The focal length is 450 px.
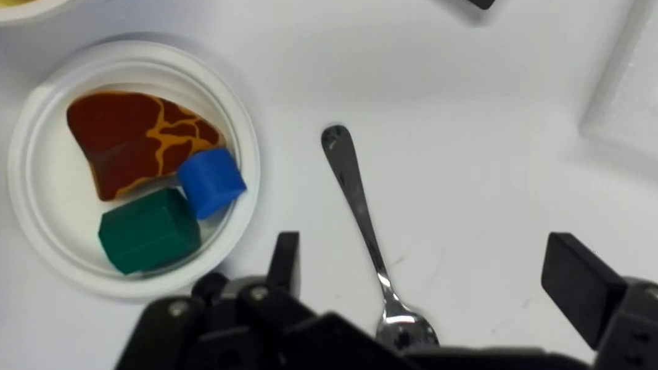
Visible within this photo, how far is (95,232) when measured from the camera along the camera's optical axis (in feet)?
0.92

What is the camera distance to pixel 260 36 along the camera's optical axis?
0.944ft

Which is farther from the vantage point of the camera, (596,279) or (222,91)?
(222,91)

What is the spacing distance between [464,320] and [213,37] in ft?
0.78

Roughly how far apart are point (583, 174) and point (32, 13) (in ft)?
1.08

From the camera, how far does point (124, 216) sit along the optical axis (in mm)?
250

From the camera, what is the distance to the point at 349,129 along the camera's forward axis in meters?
0.28

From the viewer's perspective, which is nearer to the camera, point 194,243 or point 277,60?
point 194,243

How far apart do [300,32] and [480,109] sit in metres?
0.12

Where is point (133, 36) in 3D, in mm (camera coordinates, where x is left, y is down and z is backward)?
(123, -94, -290)

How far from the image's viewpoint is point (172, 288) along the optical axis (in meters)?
0.28

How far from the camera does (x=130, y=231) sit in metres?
0.25

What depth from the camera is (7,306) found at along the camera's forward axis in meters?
0.29

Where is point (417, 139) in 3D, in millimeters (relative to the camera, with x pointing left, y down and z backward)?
(-56, -29, -284)

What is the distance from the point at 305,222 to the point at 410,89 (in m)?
0.11

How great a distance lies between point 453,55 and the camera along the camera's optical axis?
0.933 ft

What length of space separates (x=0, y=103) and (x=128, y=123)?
0.09 meters

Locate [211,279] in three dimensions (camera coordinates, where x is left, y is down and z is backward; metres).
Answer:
(0.070, 0.057, -0.269)

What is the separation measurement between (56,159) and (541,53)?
1.011 feet

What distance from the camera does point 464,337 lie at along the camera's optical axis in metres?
0.28

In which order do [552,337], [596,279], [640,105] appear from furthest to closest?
1. [552,337]
2. [640,105]
3. [596,279]

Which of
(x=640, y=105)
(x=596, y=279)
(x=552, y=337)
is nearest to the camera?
(x=596, y=279)
